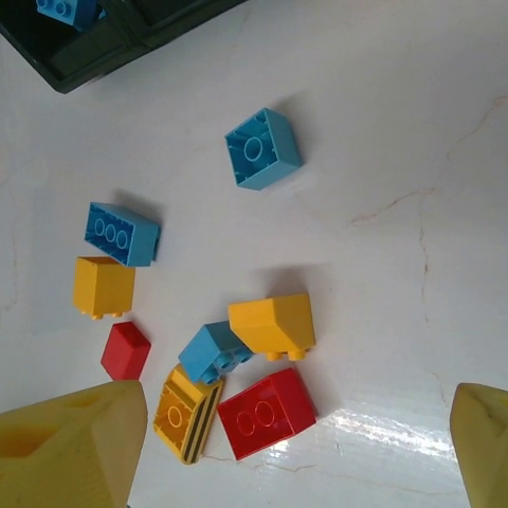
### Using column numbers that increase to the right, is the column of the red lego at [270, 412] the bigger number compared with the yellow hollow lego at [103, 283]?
yes

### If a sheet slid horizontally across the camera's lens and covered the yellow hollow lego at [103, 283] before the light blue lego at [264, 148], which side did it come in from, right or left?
left

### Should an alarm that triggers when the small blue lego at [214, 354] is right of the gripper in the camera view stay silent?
yes

